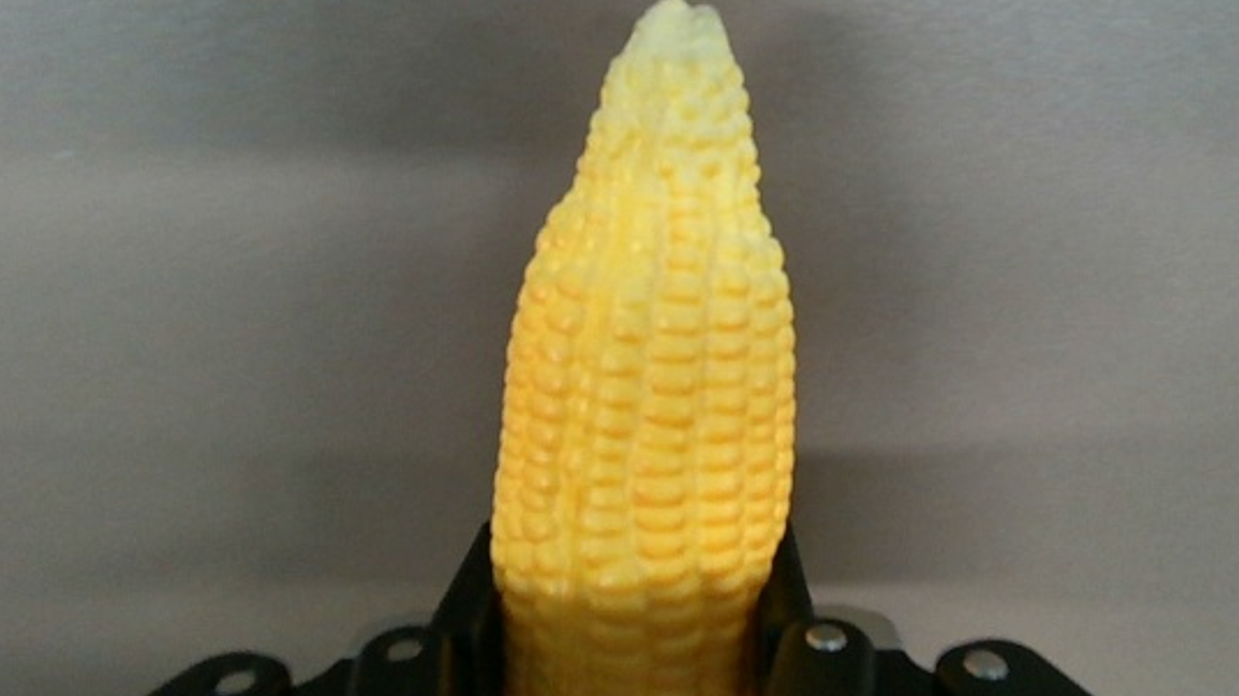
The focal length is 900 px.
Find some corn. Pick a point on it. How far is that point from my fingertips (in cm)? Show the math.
Where the fingertips would meet: at (638, 560), depth: about 16.4 cm
Corn: at (648, 426), depth: about 12.2 cm
Ahead = object depth - fingertip depth = 12.2 - 16.4 = -4.2 cm
Right of the fingertips: about 0.4 cm
Down from the fingertips: about -3.4 cm
Distance = sqrt(ahead^2 + right^2 + down^2) = sqrt((-4.2)^2 + 0.4^2 + (-3.4)^2) = 5.4 cm
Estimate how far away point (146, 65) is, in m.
0.150
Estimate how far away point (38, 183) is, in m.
0.156
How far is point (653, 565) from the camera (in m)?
0.124
